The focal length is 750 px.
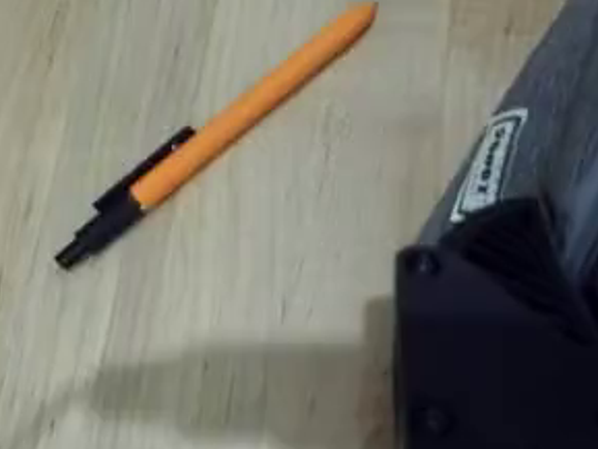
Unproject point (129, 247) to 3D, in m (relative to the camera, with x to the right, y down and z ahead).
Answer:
(-0.059, 0.008, 0.273)

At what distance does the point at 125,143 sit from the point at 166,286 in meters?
0.056

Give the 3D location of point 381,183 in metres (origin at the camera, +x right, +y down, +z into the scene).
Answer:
(0.030, -0.015, 0.271)

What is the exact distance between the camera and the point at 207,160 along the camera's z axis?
10.81 inches

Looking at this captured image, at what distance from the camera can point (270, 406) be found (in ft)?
0.839

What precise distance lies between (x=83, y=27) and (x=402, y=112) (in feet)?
0.418

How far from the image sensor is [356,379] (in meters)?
0.255

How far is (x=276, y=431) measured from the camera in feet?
0.832

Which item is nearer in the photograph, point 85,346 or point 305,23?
point 85,346

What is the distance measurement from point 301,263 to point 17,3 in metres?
0.153

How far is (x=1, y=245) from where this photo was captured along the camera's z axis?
0.912 feet

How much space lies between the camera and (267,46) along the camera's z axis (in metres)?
0.289

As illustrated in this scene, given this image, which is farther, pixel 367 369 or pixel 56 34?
pixel 56 34

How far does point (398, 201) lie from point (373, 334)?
48 mm

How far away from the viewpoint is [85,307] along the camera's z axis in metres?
0.270

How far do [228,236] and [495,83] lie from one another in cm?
11.4

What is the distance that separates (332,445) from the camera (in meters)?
0.251

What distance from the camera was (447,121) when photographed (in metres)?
0.275

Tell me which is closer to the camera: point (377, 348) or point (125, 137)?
point (377, 348)

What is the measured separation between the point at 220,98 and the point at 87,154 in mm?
52

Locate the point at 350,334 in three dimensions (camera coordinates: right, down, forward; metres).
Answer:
(0.018, 0.037, 0.259)
